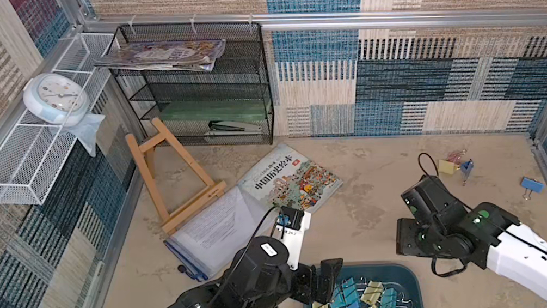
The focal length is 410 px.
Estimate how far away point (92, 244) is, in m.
0.998
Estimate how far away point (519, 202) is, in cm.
108.1
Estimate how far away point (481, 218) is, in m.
0.568
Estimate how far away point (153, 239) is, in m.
1.028
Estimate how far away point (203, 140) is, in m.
1.093
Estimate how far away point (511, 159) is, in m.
1.177
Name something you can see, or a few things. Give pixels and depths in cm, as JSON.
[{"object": "wooden tabletop easel", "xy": [168, 224], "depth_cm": 99.3}, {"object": "white round clock", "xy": [66, 101], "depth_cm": 77.2}, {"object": "black mesh shelf rack", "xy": [228, 103], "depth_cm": 110.5}, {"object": "magazine on rack top", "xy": [200, 55], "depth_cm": 88.4}, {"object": "black stapler on shelf", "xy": [215, 125], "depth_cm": 112.4}]
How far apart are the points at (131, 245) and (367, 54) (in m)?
0.758
